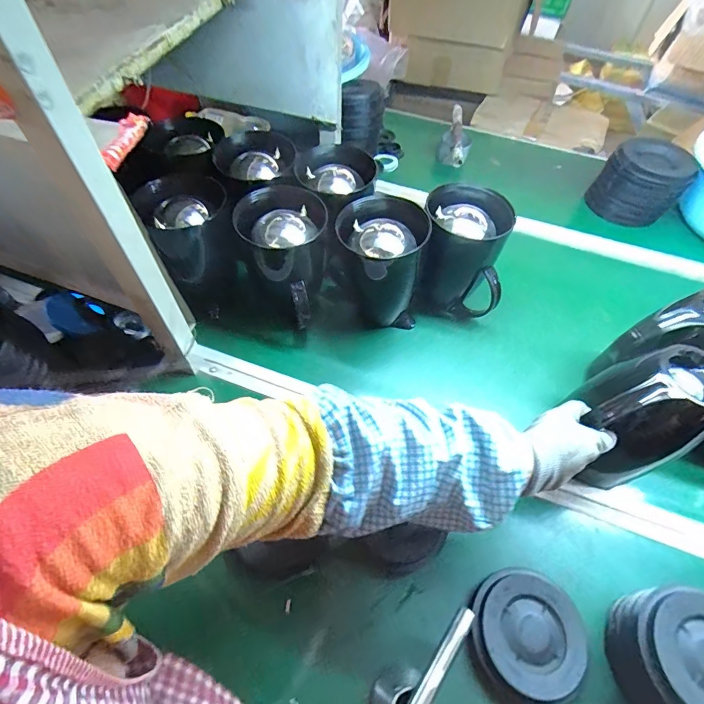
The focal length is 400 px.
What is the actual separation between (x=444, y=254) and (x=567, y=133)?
1.196m

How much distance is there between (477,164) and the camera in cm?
99.2

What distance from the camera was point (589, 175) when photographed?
39.28 inches

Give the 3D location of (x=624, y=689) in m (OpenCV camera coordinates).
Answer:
(0.275, 0.341, 0.399)

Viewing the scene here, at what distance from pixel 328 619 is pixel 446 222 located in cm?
54.6

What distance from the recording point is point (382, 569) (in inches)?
18.59

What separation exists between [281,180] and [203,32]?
25.9 cm

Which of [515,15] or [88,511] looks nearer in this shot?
[88,511]

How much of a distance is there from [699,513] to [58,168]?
86.2 cm

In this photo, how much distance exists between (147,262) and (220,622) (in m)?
0.418

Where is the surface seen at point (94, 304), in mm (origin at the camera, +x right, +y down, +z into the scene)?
(-400, -74, 615)

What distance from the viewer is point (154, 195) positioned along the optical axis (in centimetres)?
57.2

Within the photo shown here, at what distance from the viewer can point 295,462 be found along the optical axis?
11.06 inches

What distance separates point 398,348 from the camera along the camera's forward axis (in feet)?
2.247

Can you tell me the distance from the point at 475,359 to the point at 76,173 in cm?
59.1

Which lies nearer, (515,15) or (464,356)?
(464,356)

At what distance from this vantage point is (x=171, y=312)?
0.530 meters

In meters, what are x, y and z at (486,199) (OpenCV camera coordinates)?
(0.198, -0.225, 0.584)

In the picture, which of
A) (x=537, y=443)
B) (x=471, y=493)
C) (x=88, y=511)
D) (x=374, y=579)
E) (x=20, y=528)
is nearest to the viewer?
(x=20, y=528)

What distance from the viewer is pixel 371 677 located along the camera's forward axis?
41.9cm

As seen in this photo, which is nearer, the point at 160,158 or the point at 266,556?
the point at 266,556

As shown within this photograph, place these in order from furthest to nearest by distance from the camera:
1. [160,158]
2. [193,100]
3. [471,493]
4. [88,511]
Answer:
[193,100], [160,158], [471,493], [88,511]

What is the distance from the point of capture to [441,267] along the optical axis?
618 millimetres
